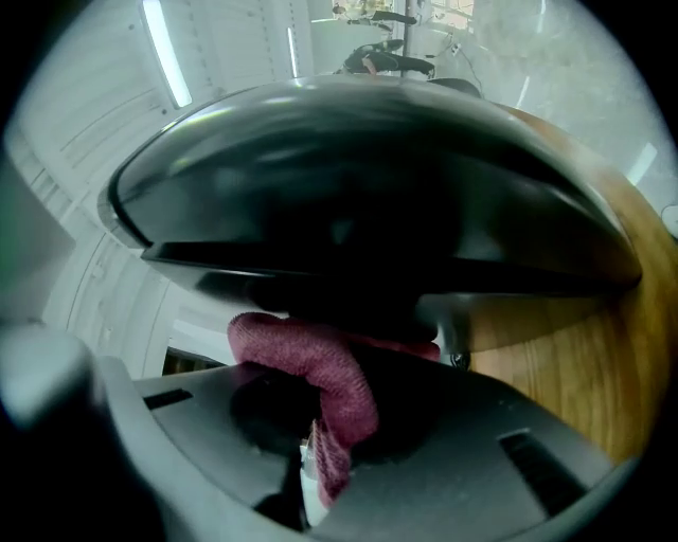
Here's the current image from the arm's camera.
depth reading for the surface at column 227, row 361: 37 inches
